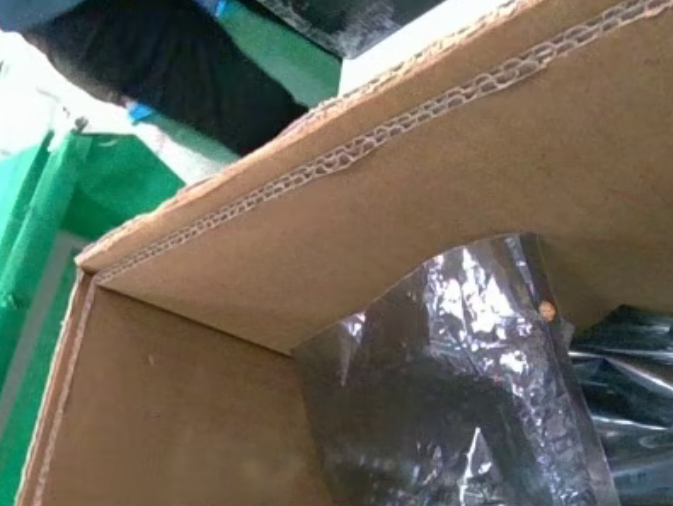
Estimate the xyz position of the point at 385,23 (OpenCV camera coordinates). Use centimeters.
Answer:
(3.1, -14.4, 43.3)

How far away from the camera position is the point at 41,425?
0.703ft

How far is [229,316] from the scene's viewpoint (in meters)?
0.244

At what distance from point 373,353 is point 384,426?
0.027m

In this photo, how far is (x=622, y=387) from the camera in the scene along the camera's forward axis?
207 mm

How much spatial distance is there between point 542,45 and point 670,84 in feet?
0.078

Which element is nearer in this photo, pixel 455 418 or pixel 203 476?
pixel 455 418

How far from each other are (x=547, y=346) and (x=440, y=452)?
2.33 inches

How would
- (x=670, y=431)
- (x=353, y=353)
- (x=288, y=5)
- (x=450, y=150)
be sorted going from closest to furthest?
(x=450, y=150), (x=670, y=431), (x=353, y=353), (x=288, y=5)

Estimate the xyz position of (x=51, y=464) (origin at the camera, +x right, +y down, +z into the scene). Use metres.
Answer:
(-0.091, 0.068, 0.207)

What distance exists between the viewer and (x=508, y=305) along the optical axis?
0.174m

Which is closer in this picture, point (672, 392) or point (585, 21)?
point (585, 21)

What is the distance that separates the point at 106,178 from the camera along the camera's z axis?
40.09 inches

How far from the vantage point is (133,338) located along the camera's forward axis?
0.776ft

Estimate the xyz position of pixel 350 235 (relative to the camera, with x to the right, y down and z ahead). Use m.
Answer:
(0.004, -0.004, 0.180)

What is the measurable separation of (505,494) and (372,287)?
72 mm

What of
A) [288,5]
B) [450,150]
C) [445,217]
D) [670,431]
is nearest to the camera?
[450,150]

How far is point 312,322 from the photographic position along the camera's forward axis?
0.785ft

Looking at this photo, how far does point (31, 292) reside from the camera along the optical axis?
3.072ft

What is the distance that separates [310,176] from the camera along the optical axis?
15.8 cm

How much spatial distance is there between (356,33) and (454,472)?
1.045 ft

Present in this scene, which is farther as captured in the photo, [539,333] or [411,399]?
[411,399]

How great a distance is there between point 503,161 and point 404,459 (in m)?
0.120
